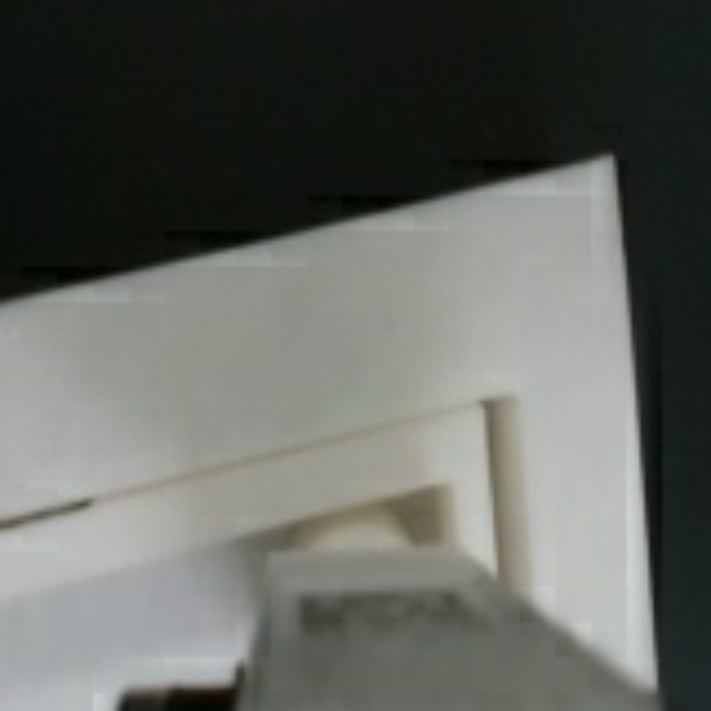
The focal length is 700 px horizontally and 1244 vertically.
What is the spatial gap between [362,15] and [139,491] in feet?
0.224

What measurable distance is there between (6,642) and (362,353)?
0.265 ft

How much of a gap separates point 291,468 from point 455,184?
0.168 feet

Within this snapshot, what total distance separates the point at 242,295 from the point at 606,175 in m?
0.061

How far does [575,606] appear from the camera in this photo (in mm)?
116

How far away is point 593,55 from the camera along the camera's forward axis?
14.3 cm

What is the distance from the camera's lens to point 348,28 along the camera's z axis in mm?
141

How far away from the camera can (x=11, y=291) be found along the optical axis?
0.140 meters

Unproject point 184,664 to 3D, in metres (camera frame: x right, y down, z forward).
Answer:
(-0.034, 0.035, 0.140)

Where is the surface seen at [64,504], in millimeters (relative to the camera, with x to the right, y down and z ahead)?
(-47, 14, 113)

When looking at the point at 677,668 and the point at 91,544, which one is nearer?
the point at 91,544

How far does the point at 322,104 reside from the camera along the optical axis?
141 mm

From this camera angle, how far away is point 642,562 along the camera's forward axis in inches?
4.57

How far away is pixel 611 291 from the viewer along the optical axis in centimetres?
11.5

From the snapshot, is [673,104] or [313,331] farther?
[673,104]

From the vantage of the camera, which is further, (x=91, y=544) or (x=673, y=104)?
(x=673, y=104)

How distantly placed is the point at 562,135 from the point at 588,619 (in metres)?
0.057

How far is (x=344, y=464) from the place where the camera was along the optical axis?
0.114 meters

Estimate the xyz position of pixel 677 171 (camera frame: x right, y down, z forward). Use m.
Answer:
(0.065, -0.021, 0.144)

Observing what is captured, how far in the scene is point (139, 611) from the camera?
13.9 cm
